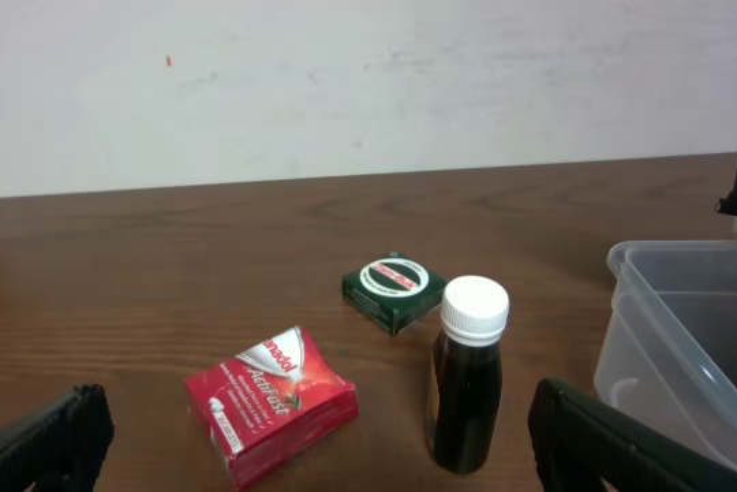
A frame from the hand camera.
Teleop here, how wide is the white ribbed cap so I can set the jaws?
3 cm

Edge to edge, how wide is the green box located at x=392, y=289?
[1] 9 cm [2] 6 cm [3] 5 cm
[2]

